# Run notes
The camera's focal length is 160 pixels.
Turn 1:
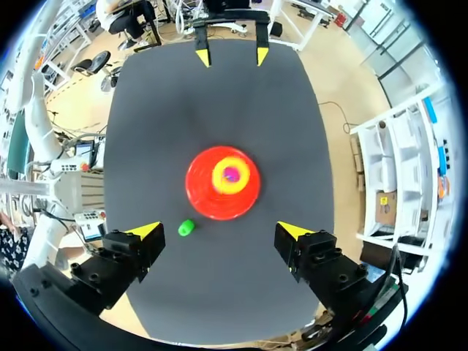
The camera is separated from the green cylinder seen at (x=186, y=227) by 30.5 cm.
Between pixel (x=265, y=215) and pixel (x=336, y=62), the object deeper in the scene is pixel (x=336, y=62).
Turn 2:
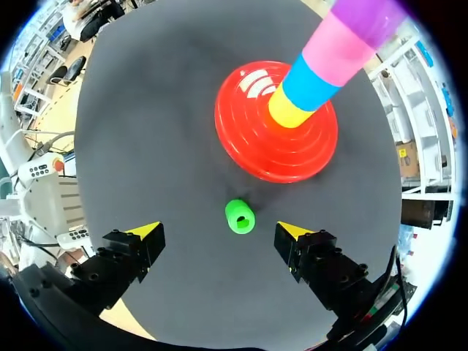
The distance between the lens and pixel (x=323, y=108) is 16.3 cm.
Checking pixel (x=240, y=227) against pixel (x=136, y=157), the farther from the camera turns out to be pixel (x=136, y=157).
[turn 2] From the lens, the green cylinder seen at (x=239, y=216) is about 13.3 cm away.
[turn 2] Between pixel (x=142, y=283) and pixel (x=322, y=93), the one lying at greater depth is pixel (x=142, y=283).
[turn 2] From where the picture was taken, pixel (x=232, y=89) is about 16.6 cm away.
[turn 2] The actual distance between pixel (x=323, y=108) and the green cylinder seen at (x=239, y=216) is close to 17.3 cm.
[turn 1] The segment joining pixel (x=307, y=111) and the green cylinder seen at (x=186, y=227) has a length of 44.7 cm.
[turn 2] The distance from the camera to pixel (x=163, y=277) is 17.5 cm.
